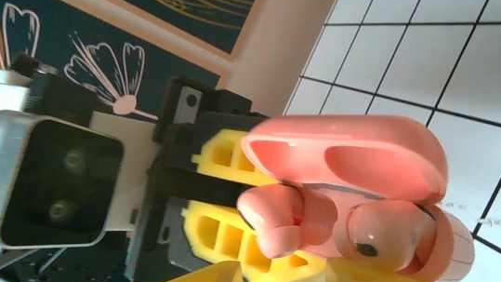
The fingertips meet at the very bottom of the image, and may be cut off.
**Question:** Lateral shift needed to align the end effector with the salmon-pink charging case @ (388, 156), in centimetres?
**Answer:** 2.5cm right.

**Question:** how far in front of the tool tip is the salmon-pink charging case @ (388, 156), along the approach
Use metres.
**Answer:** Approximately 0.008m.

